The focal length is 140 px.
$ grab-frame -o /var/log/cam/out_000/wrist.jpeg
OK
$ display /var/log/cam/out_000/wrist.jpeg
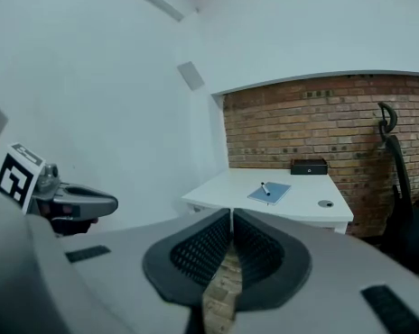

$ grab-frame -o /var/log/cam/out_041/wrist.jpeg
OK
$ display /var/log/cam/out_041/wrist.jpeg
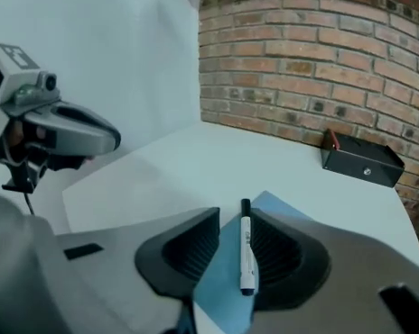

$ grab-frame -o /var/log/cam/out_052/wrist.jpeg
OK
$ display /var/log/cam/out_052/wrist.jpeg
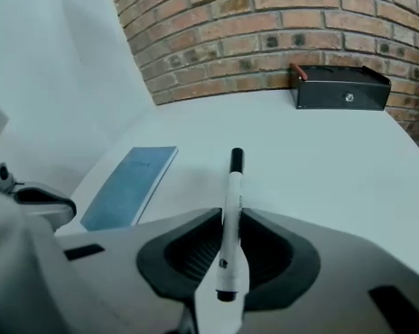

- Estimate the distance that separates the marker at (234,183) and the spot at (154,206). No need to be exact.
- 0.14 meters.
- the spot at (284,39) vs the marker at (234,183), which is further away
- The spot at (284,39).
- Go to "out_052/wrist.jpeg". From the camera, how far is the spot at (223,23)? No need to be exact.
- 0.25 meters.
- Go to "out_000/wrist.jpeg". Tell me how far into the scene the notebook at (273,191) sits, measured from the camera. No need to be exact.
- 0.65 meters.
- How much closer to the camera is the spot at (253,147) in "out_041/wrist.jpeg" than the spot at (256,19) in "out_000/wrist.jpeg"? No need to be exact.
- 0.19 meters.
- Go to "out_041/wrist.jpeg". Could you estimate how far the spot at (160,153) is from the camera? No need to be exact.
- 0.43 meters.
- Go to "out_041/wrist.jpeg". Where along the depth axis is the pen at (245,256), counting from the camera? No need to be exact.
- 0.18 meters.
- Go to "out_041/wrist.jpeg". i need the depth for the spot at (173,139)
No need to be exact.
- 0.51 meters.
